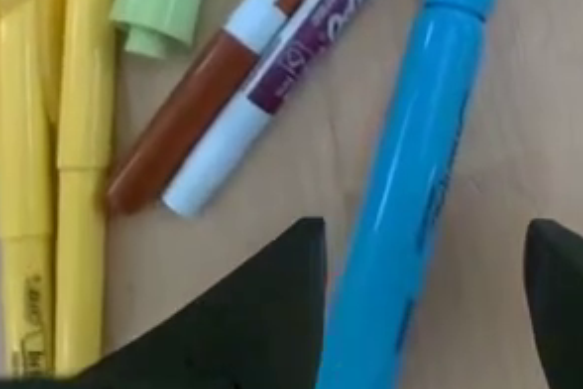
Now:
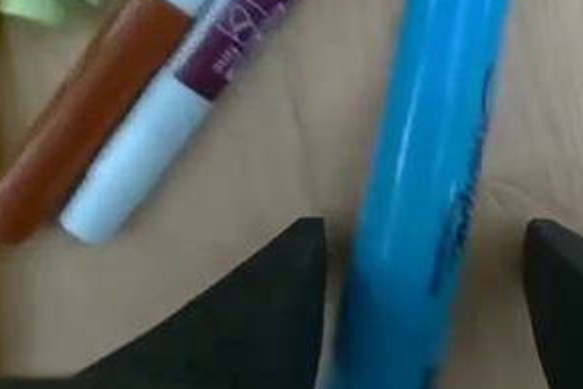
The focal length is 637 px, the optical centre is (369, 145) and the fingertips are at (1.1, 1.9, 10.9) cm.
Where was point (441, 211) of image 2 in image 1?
[424, 192]
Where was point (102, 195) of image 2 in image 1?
[192, 181]
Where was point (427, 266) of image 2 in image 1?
[417, 230]
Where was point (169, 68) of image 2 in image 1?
[243, 91]
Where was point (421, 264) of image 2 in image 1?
[413, 228]
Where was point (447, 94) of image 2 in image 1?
[431, 109]
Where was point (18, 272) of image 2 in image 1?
[130, 236]
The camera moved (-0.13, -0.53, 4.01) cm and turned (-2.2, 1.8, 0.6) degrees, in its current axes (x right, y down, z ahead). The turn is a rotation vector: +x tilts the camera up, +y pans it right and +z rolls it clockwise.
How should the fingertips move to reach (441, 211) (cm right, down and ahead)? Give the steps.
Match in image 1: (424, 192)
Lens distortion: small
Corrected for the turn = (424, 192) rotated by (2.2, -1.8, -0.6) degrees = (404, 167)
Parallax in y = 167 − 211 = -44 px
Pixels from centre = 167 − 145 = 22 px
Depth = (focal length × move down − pixels from centre × move ahead) ÷ parallax = (637 × (-0.53) − 22 × 4.01) ÷ (-44) = (-337.61 − 88.22) ÷ (-44) = -425.83 ÷ (-44) = 9.7 cm
Right of the camera = (x − centre x) × depth ÷ focal length = (441 − 369) × 9.7 ÷ 637 = 1.1 cm
Down from the camera = (y − centre y) × depth ÷ focal length = (211 − 145) × 9.7 ÷ 637 = 1.0 cm
Offset = (right, down, depth) − fingertips = (1.1, 1.0, 9.7) − (1.1, 1.9, 10.9) = (0.0, -0.9, -1.2) cm
Between the fingers? maybe
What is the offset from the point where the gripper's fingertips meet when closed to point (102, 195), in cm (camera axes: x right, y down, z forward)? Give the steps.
Match in image 1: (192, 181)
Lens distortion: small
Corrected for the turn = (192, 181) rotated by (2.2, -1.8, -0.6) degrees = (171, 159)
Parallax in x = 171 − 102 = 69 px
Pixels from centre = 171 − 369 = -198 px
Depth = (focal length × move right − pixels from centre × move ahead) ÷ parallax = (637 × (-0.13) − (-198) × 4.01) ÷ 69 = (-82.81 − (-793.98)) ÷ 69 = 711.17 ÷ 69 = 10.3 cm
Right of the camera = (x − centre x) × depth ÷ focal length = (102 − 369) × 10.3 ÷ 637 = -4.3 cm
Down from the camera = (y − centre y) × depth ÷ focal length = (195 − 145) × 10.3 ÷ 637 = 0.8 cm
Offset = (right, down, depth) − fingertips = (-4.3, 0.8, 10.3) − (1.1, 1.9, 10.9) = (-5.4, -1.1, -0.6) cm
Between the fingers? no
